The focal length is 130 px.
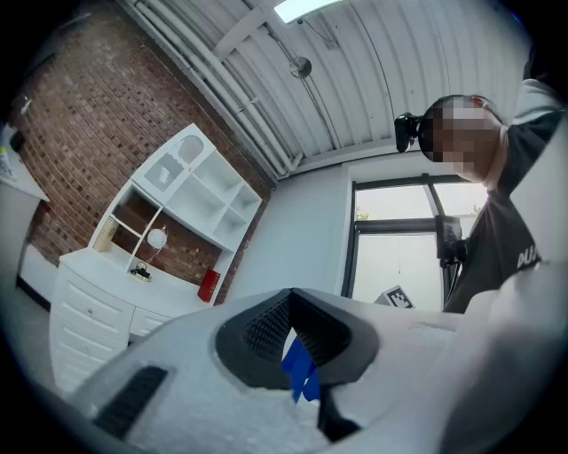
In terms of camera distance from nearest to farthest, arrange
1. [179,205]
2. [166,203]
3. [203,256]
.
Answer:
1. [166,203]
2. [179,205]
3. [203,256]

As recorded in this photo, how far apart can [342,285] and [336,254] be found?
0.988ft

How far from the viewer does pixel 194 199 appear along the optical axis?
3.643ft

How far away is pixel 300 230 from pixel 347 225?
0.471 m

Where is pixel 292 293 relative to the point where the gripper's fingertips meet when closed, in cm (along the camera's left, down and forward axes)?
(0.4, 0.1, -1.1)

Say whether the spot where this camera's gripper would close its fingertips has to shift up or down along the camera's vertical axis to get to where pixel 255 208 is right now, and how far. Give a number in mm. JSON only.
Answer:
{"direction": "up", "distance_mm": 226}

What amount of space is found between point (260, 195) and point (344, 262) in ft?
4.666

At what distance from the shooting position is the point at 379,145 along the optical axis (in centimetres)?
130.7

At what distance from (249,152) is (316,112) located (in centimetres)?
104.6

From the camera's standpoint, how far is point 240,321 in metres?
0.060

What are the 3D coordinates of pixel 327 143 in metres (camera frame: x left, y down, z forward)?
(-0.556, -1.159, 1.701)

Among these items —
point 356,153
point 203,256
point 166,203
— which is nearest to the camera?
point 166,203

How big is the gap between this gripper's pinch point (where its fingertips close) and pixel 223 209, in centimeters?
118.3

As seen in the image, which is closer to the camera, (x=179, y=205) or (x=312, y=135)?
(x=179, y=205)

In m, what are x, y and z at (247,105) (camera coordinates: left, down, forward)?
(0.441, -1.288, 1.141)

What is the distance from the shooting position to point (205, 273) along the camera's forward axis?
3.995ft

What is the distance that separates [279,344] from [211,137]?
1.847 meters

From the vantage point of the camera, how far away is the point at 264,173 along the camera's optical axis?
78.78 inches

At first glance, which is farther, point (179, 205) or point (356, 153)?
point (356, 153)

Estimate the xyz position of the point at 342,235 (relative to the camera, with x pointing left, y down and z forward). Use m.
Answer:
(-0.458, 0.093, 1.087)

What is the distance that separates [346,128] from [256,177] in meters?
1.400

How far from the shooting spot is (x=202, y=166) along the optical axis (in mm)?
1138

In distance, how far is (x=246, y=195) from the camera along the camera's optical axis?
1.474 meters

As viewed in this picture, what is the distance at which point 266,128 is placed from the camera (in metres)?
1.350

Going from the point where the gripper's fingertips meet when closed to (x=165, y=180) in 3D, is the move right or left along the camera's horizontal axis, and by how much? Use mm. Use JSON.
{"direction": "left", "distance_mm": 864}

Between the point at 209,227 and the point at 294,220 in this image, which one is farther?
the point at 294,220

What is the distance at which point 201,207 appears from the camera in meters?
1.172
